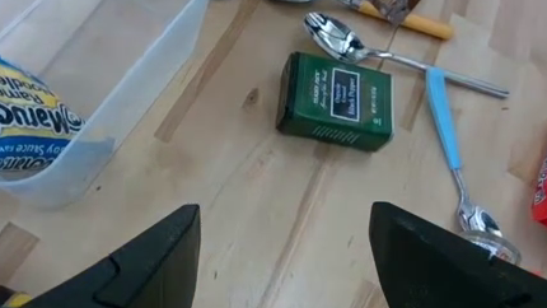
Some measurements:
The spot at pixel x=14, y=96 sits 20.5 cm from the camera.
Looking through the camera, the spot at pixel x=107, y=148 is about 27.0 cm away.
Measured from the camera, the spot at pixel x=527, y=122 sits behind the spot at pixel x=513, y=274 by 31.4 cm.
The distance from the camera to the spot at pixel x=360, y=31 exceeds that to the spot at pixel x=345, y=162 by 5.5 cm.
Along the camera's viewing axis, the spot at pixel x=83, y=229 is 25.7 cm out.
